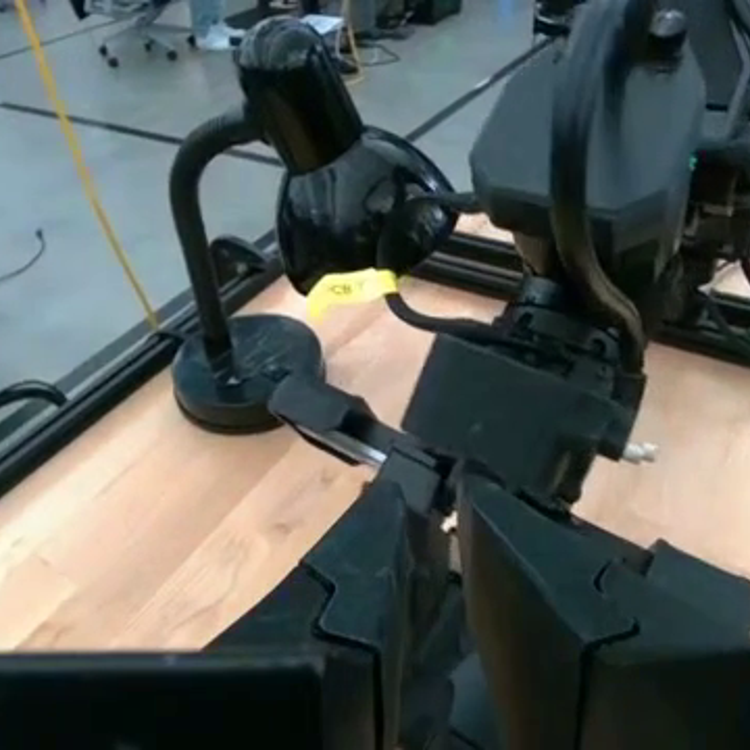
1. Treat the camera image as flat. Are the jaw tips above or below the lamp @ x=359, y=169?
below
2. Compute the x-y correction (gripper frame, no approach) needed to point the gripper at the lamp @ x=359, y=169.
left: 1.3 cm, up: 3.6 cm
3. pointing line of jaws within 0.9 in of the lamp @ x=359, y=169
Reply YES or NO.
NO
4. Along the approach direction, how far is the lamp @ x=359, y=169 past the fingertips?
approximately 34.0 cm
